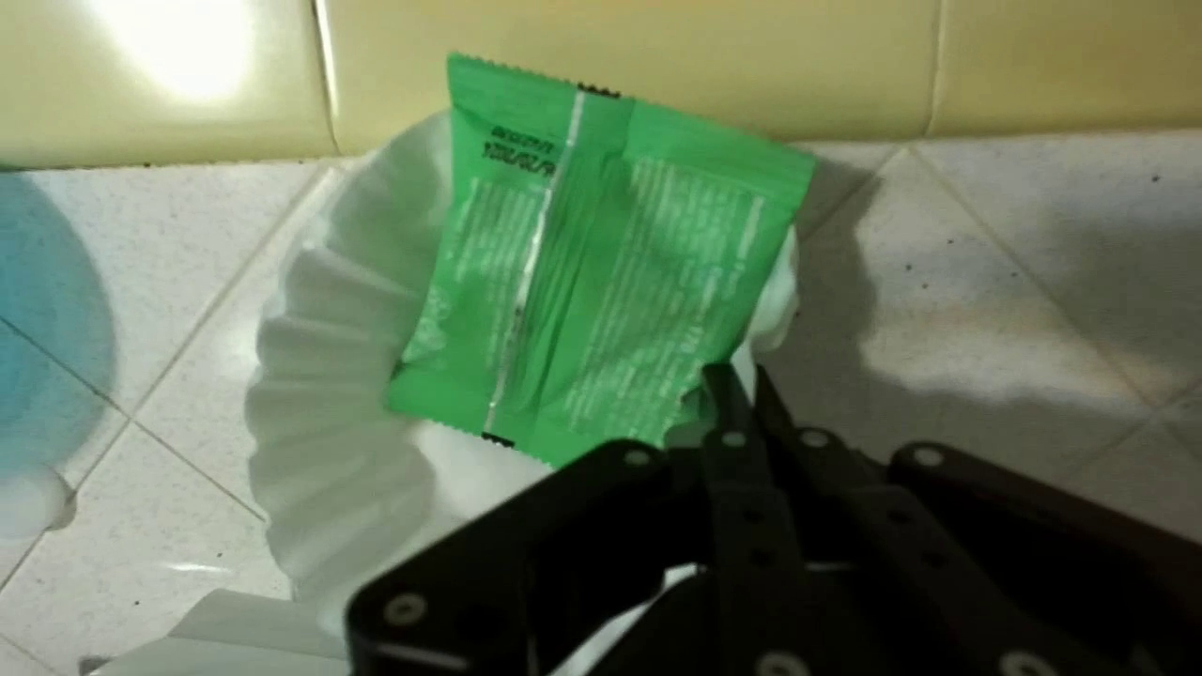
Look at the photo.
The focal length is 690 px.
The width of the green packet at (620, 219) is 8.0 cm.
